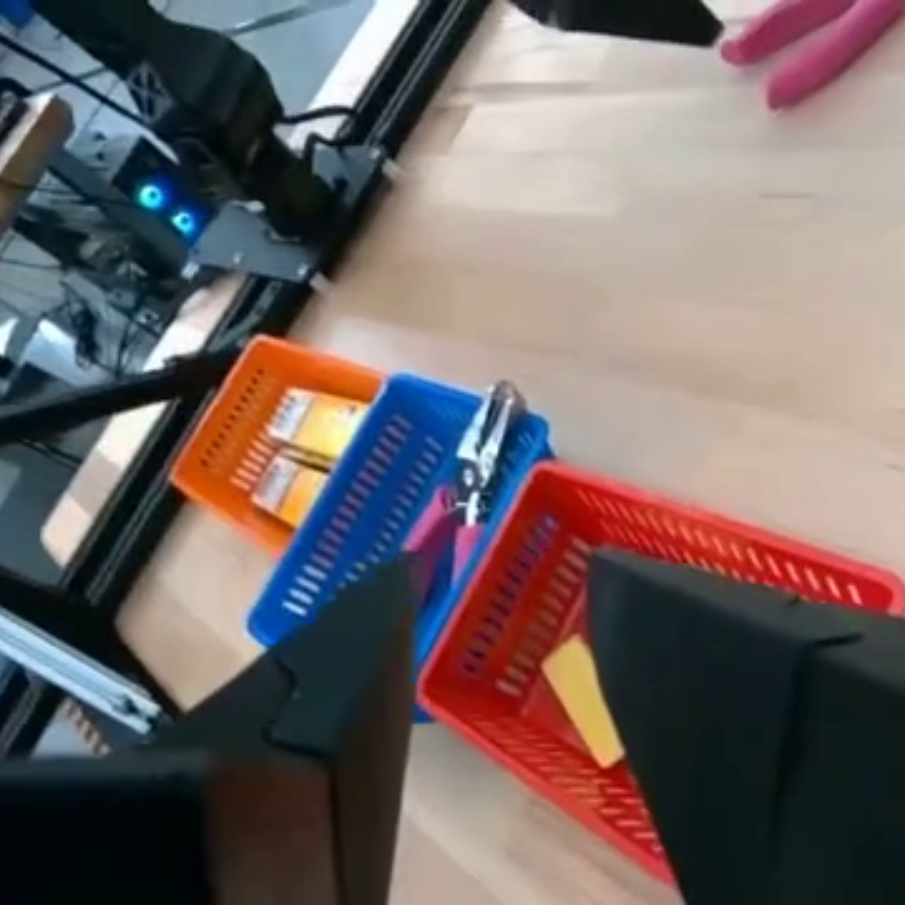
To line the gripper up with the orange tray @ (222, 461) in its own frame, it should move 6 in to the left and 5 in down.
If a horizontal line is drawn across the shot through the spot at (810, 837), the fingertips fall above it.
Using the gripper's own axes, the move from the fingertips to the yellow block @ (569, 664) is 2 in to the right, 6 in down and 8 in forward.
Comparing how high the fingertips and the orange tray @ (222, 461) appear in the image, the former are lower.
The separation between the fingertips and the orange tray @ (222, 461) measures 18 in.
